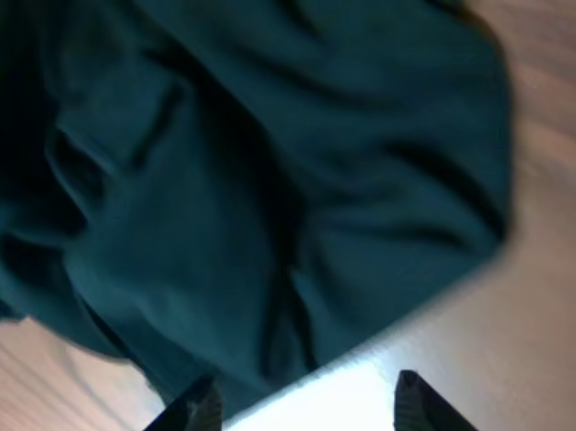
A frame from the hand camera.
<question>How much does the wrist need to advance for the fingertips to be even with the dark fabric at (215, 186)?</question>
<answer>~149 mm</answer>
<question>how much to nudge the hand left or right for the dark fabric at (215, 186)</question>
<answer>left 46 mm</answer>
